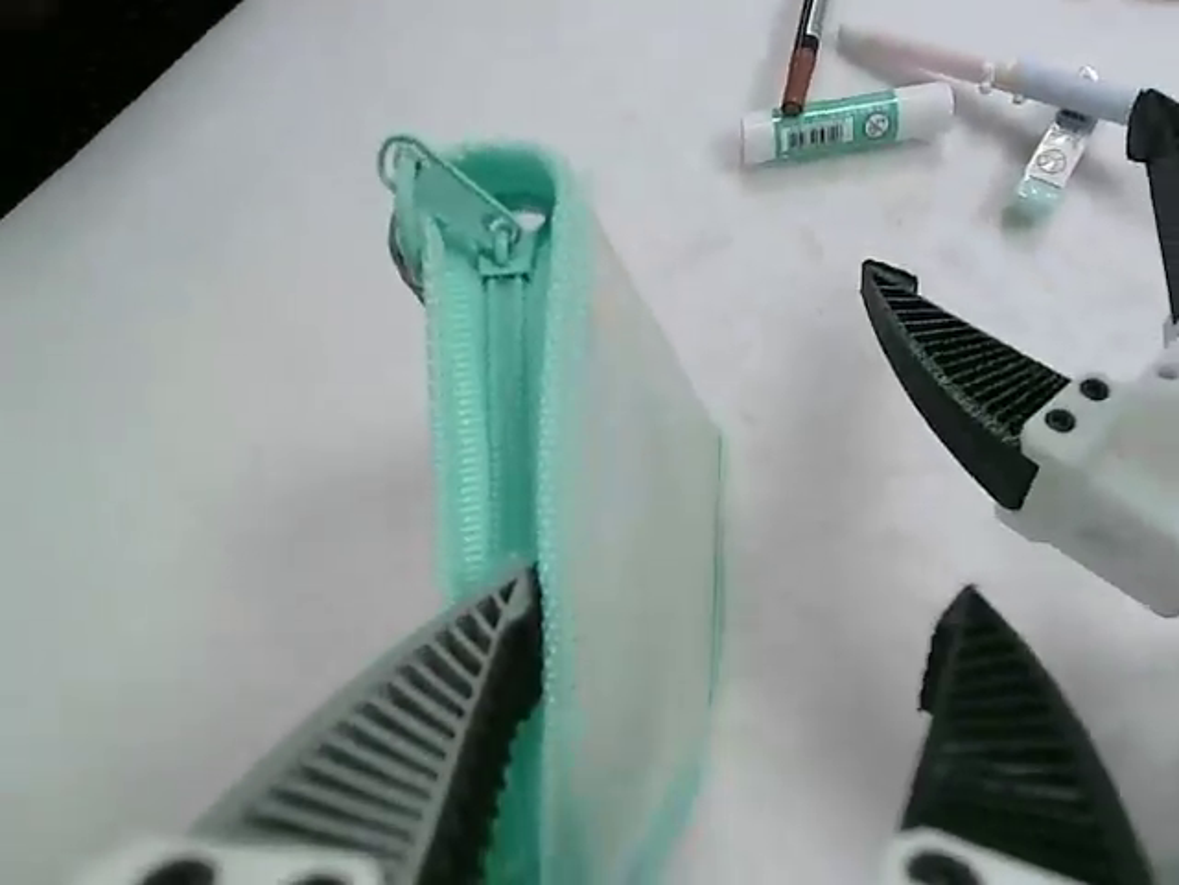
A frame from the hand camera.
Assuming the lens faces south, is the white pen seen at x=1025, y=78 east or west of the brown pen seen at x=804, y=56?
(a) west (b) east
a
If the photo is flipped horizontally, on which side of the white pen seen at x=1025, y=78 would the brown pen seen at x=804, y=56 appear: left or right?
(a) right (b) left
a
